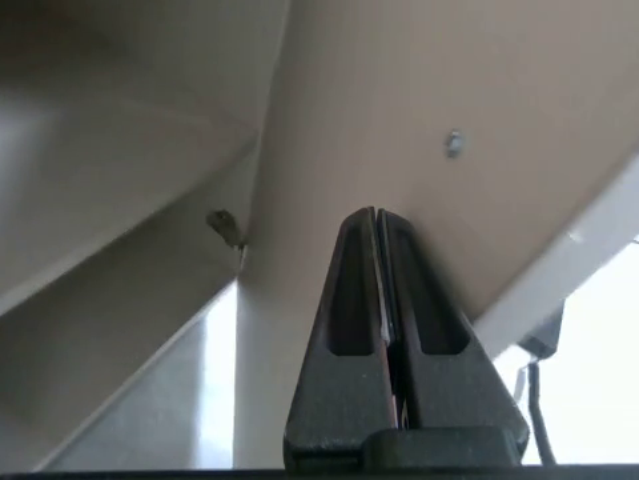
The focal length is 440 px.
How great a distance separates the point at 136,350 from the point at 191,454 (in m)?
0.234

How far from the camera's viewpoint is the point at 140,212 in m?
0.371

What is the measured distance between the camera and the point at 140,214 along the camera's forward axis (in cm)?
37.0

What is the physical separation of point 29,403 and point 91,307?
0.410ft

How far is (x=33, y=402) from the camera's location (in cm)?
46.5

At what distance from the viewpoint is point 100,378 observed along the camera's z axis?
0.498 meters

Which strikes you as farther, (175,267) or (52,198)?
(175,267)

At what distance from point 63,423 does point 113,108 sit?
331 mm

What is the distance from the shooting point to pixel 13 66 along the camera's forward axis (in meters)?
0.456

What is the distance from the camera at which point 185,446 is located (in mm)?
664

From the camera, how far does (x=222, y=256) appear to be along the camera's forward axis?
2.140 ft

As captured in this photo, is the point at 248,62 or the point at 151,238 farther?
the point at 151,238

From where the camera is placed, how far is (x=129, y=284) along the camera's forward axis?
0.589m

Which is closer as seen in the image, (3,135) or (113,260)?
(3,135)

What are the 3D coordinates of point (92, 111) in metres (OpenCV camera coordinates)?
(-0.226, -0.128, 0.442)

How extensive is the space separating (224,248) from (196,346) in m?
0.210

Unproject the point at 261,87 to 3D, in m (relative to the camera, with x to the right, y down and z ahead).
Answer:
(-0.062, -0.167, 0.477)

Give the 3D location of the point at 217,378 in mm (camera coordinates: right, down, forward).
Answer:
(-171, 233, 736)

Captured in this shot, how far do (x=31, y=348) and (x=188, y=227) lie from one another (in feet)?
0.812

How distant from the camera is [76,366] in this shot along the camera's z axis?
49.9 centimetres

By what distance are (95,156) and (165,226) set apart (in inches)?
10.95
